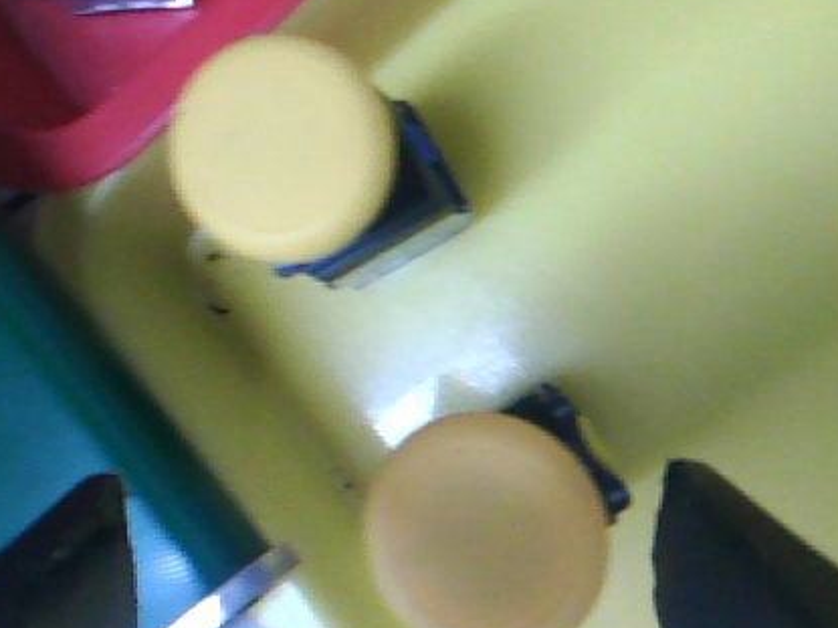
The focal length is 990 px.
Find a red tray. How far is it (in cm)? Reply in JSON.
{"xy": [47, 95], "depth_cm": 24.9}
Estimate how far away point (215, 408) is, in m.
0.221
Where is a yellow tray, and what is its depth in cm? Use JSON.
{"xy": [715, 55], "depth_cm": 22.3}
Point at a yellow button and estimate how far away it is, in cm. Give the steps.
Pixel: (281, 154)
Opposite edges: (192, 77), (372, 221)
Apparent size = √((372 − 192)² + (221 − 77)²) = 231 px
Actual size ≈ 3.9 cm
Distance from the camera = focal length × actual size ÷ apparent size = 990 × 3.9 ÷ 231 = 16.7 cm
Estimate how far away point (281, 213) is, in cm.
16.2
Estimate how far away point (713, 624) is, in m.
0.099
